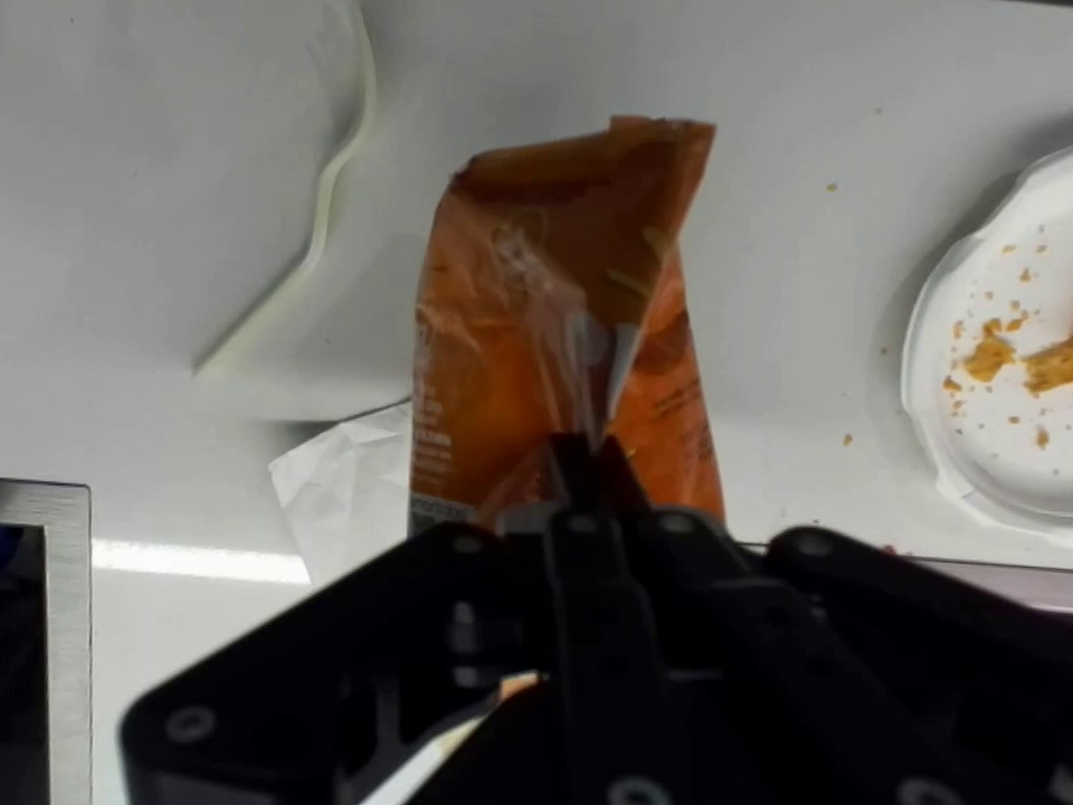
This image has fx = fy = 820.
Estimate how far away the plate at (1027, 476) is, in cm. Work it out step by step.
True size ≈ 12.5 cm
Edges: (1019, 174), (1019, 514)
Size in the image = 514 - 174 = 340 px
Depth = focal length · true size / size in the image = 820 · 12.5 / 340 = 30.1 cm
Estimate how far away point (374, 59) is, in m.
0.280
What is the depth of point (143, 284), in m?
0.296
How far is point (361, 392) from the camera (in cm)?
30.7
